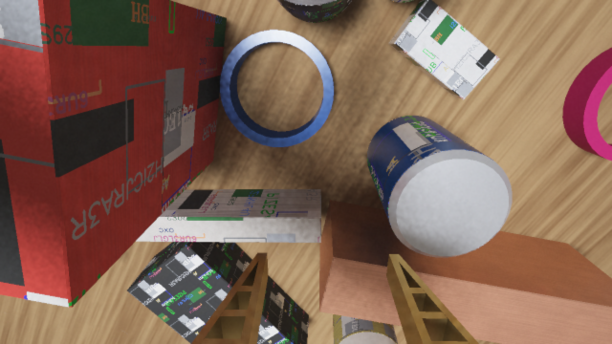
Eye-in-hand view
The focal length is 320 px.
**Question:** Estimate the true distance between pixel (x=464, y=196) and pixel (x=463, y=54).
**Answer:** ~11.7cm

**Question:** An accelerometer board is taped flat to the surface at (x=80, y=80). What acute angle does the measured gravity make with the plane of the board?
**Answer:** ~0 deg

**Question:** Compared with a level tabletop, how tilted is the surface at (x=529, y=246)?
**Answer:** ~90 deg

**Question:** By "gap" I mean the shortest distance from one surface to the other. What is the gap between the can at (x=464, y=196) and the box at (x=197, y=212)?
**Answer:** ~4.9cm

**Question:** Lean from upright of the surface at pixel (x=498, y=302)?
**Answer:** ~90 deg

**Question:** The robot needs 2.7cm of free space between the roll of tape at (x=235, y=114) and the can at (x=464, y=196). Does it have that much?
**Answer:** Yes

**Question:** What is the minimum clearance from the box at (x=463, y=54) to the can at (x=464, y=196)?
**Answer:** ~2.6cm

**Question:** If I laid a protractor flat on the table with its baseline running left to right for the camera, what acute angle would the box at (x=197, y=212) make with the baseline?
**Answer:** ~1 deg

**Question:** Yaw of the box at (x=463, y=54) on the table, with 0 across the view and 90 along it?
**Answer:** ~35 deg

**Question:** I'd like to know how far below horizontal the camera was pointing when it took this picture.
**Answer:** ~69 deg

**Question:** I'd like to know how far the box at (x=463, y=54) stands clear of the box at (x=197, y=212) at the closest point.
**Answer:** ~13.8cm

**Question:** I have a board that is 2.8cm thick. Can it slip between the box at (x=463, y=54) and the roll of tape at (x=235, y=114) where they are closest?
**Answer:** Yes

